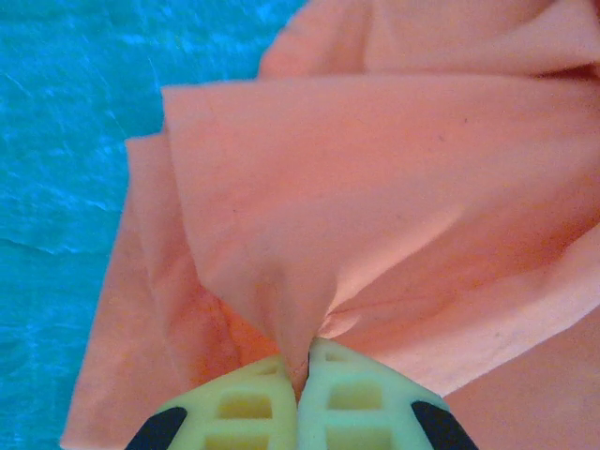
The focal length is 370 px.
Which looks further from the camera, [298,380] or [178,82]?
[178,82]

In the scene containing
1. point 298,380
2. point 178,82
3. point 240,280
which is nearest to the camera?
point 298,380

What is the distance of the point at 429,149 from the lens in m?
0.169

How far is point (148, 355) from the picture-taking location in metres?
0.151

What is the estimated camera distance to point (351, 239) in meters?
0.153

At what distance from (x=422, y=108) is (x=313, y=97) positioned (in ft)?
0.168

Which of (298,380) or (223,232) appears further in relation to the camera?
(223,232)

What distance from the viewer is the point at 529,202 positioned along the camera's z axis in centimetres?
16.9

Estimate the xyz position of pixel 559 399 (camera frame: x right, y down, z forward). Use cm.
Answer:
(12.7, 8.4, 17.6)

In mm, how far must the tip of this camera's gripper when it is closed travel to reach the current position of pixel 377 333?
70

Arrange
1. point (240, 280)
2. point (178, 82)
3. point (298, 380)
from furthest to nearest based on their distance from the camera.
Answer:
point (178, 82), point (240, 280), point (298, 380)

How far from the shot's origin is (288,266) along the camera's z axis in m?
0.145

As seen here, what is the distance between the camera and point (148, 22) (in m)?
0.173

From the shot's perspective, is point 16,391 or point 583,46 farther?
point 583,46

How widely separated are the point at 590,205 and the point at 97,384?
0.233 metres

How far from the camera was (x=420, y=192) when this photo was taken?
162 mm

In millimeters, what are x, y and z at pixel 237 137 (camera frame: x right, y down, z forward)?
(-25, -38, 160)

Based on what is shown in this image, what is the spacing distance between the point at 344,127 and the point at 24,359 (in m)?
0.167

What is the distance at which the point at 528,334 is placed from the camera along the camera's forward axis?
0.159 meters

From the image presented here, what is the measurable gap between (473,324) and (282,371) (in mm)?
112

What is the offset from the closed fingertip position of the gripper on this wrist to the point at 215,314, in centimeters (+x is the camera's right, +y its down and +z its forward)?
(-3.5, 0.3, 6.2)

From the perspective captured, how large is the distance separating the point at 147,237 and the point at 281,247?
5.8cm

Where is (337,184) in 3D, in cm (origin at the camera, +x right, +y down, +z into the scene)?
(1.8, -1.8, 15.9)

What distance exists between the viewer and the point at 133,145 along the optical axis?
0.164m

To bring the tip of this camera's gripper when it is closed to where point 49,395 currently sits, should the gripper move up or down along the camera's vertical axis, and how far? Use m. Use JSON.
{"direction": "down", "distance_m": 0.035}

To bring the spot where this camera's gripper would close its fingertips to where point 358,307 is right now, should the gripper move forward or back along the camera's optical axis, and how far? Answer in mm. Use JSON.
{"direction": "forward", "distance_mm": 64}

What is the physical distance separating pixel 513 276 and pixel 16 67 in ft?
0.796
